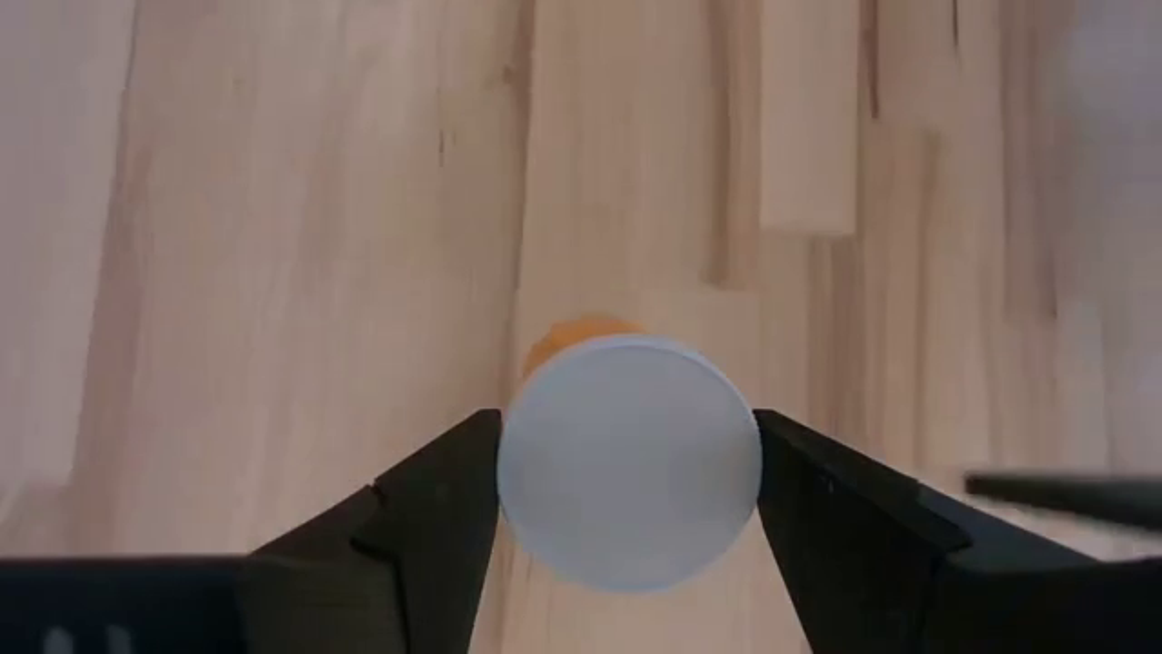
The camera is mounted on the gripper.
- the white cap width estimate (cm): 4.4
